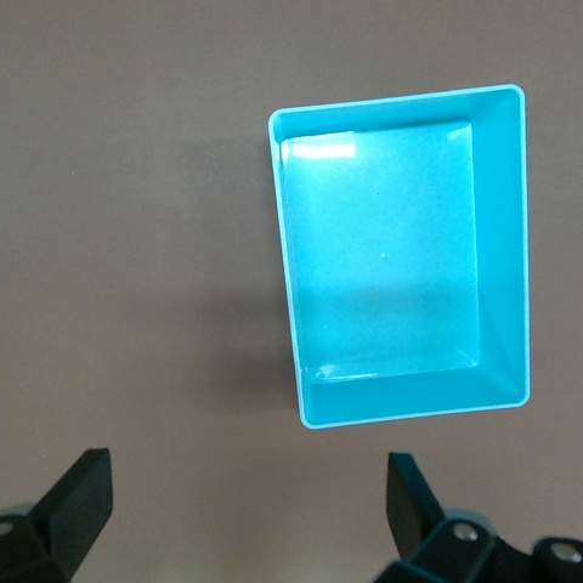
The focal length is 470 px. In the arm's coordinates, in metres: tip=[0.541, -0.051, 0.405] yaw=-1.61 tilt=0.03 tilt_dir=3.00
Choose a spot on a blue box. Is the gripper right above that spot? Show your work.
Blue box: at (401, 191)
Spot straight below the gripper: (273, 295)
Gap right in the picture ~ 0.151 m
Gap up in the picture ~ 0.120 m
Picture right, in the arm's axes = (cos(yaw), sin(yaw)) = (cos(-1.61), sin(-1.61)) = (-0.039, -0.999)
Picture up, in the arm's axes = (-sin(yaw), cos(yaw)) = (0.999, -0.039)
Move = gap right * picture right + gap up * picture up = 0.151 * (-0.039, -0.999) + 0.120 * (0.999, -0.039) = (0.114, -0.156) m
Target = tip + move = (0.541, -0.051) + (0.114, -0.156) = (0.655, -0.207) m
Distance to move = sqrt(0.114**2 + (-0.156)**2) = 0.193 m
Lined up (within 0.02 m)? 0.193 >= 0.02, so no
